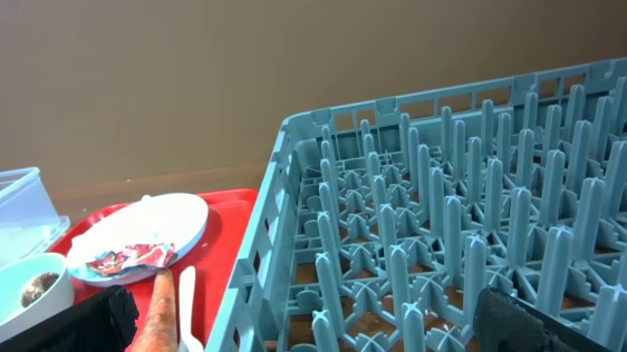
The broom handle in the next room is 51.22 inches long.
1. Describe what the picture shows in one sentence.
A large blue-grey plastic rack with upright pegs stands beside a red tray holding a white plate with a crumpled wrapper, an orange-brown carrot-like item and a white utensil, with a small bowl and a clear container at the left.
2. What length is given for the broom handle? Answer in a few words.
51.22 inches
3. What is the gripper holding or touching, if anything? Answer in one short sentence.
The gripper doesn't appear to be holding anything.
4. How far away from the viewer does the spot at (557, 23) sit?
around 0.512 metres
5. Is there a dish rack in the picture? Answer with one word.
Yes
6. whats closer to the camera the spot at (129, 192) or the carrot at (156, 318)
the carrot at (156, 318)
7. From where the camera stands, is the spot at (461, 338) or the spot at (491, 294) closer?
the spot at (491, 294)
